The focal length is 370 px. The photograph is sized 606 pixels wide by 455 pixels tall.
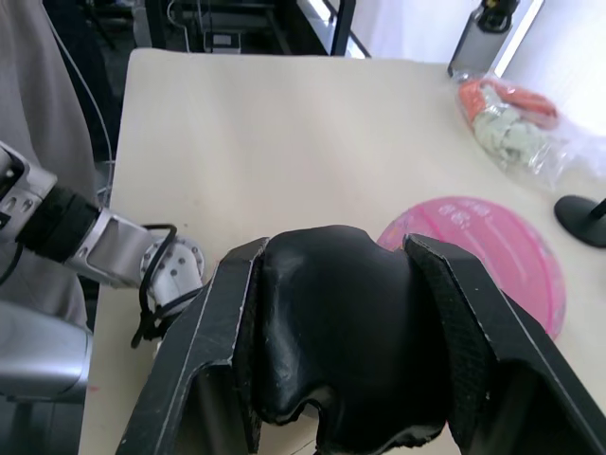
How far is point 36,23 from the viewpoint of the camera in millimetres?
728

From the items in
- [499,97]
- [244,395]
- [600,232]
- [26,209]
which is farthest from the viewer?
[499,97]

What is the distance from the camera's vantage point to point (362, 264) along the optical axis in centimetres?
7.9

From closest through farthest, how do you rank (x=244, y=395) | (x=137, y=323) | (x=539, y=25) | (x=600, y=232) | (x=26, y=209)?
(x=244, y=395) < (x=26, y=209) < (x=137, y=323) < (x=600, y=232) < (x=539, y=25)

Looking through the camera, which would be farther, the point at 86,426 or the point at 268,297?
the point at 86,426

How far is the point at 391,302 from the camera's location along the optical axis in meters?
0.075

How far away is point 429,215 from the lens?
33.0cm

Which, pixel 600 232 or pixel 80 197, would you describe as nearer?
pixel 80 197

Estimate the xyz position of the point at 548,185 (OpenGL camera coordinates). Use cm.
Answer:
(40.5, 5.9, -60.1)

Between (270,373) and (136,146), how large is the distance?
57.1cm

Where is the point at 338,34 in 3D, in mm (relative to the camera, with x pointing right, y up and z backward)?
(146, 786, -1546)

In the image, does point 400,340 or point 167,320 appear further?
point 167,320

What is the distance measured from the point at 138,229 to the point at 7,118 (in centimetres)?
50.2

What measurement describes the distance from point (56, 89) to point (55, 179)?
0.648 metres

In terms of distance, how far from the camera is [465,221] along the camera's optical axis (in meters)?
0.311

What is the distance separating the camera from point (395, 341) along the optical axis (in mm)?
70

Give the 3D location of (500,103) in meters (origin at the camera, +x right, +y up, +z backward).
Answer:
(0.354, 0.211, -0.657)

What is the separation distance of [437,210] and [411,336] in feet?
0.915

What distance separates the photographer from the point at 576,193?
61.5 cm

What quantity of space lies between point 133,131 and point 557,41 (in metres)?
0.894

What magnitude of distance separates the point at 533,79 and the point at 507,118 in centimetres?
33.4

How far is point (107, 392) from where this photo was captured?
0.335 m

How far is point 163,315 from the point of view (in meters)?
0.309
